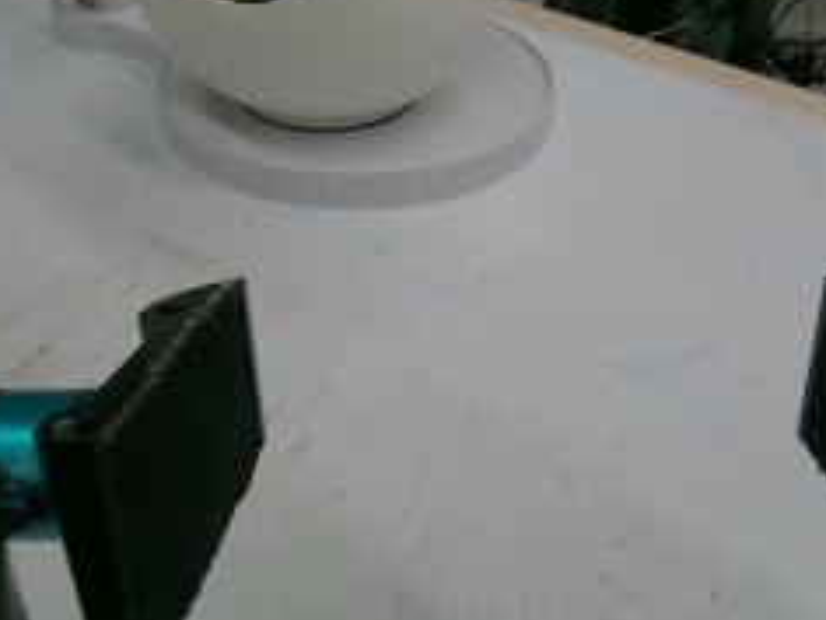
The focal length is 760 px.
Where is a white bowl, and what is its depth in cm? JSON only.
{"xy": [327, 57], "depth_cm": 24.5}
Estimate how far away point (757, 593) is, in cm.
17.8
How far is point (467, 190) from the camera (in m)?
0.288
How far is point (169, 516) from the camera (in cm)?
8.4
